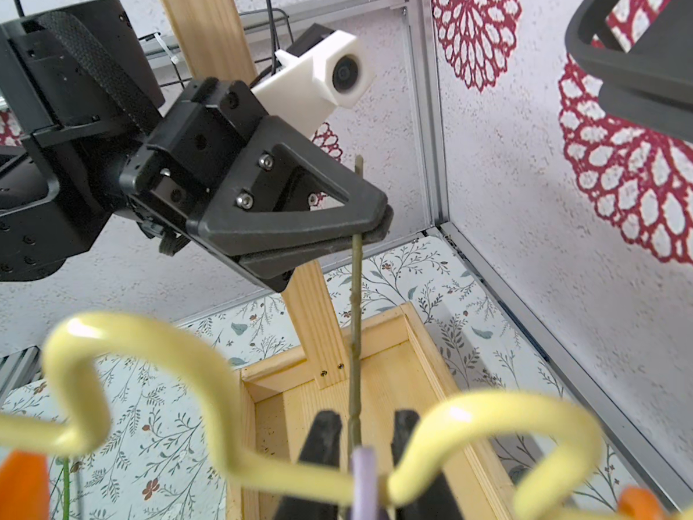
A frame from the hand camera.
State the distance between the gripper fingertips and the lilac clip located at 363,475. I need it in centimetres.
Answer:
Around 2.8 centimetres, I'd say.
